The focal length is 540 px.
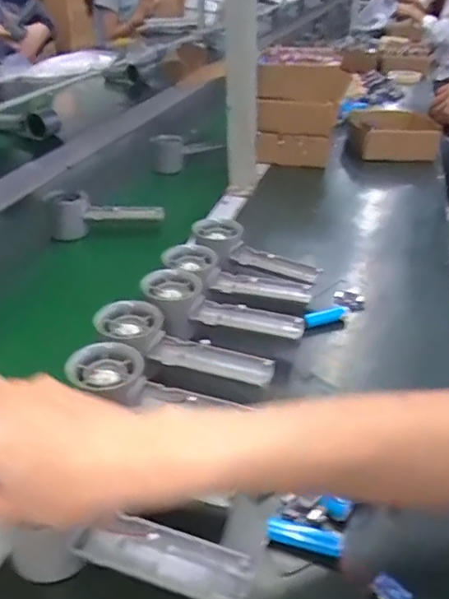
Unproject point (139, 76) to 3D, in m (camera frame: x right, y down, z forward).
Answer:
(-0.239, -0.623, 1.529)

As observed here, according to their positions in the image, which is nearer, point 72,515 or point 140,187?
point 72,515

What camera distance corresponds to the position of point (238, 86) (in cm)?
76.2

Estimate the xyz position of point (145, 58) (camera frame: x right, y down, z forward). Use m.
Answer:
(-0.249, -0.758, 1.714)

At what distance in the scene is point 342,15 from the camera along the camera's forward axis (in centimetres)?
236.7

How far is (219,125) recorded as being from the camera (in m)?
0.931

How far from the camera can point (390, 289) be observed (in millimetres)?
602

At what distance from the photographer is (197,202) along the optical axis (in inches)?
36.76

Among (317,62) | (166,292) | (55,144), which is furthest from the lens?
(55,144)

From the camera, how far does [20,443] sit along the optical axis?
0.854 ft

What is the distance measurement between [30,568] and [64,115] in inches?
60.76

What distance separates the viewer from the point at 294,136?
91.8 centimetres

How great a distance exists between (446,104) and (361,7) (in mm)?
1261

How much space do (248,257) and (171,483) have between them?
0.388 meters

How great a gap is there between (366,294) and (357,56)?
4.321 feet

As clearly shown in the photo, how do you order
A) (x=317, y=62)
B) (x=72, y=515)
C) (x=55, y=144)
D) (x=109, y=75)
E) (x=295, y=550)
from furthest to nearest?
1. (x=109, y=75)
2. (x=55, y=144)
3. (x=317, y=62)
4. (x=295, y=550)
5. (x=72, y=515)

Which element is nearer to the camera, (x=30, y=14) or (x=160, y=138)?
(x=160, y=138)

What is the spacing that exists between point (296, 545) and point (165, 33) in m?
2.643

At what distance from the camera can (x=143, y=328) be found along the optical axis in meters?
0.483

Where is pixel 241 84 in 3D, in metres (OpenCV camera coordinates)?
(0.023, -0.299, 0.760)

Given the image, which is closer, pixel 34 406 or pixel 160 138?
pixel 34 406

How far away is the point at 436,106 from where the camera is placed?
114.7 centimetres

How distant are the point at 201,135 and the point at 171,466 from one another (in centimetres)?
80.5
